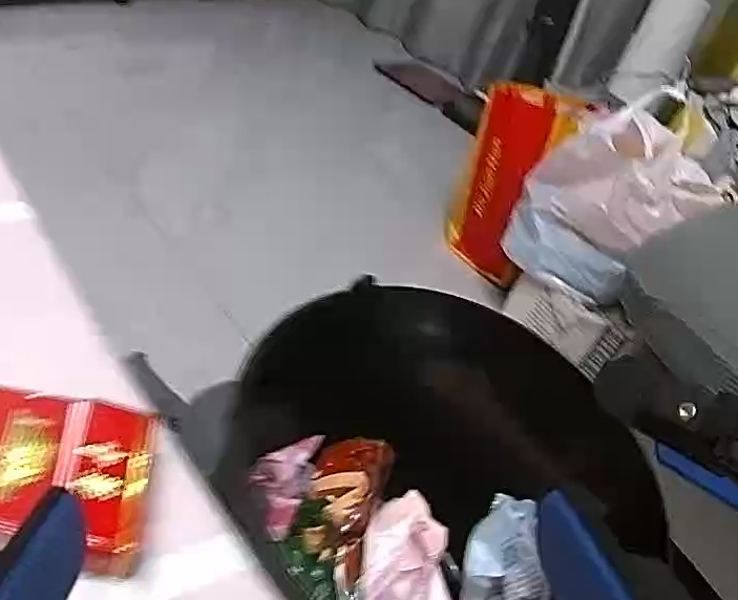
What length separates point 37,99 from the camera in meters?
1.197

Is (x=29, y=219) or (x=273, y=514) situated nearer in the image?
(x=29, y=219)

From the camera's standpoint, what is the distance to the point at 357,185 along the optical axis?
4.439 feet

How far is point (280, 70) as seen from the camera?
1.707 m

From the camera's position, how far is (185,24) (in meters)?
1.771

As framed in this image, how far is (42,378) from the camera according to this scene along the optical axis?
23.4cm

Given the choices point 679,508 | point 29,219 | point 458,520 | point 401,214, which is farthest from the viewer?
point 401,214

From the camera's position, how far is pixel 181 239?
1018mm

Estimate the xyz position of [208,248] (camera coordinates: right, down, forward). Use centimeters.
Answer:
(-25.9, -8.5, 102.2)

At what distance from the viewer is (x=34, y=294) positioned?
0.265 metres

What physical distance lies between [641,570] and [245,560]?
0.523 ft

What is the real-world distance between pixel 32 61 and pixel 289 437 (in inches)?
54.66

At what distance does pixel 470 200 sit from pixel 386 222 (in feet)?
0.578

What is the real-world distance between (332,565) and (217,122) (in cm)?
120.2

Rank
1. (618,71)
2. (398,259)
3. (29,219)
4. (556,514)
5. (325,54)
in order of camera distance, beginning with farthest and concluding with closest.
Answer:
(325,54) → (618,71) → (398,259) → (29,219) → (556,514)

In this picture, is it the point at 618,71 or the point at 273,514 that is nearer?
the point at 273,514

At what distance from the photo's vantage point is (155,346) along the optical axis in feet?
2.722

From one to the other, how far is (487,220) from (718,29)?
103.1 centimetres

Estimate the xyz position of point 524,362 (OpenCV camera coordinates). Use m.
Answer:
(0.091, 0.036, 0.367)

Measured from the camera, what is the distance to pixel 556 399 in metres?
0.362

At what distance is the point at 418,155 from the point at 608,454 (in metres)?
1.318

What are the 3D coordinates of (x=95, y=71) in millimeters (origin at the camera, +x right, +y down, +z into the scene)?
(-641, -552, 1371)
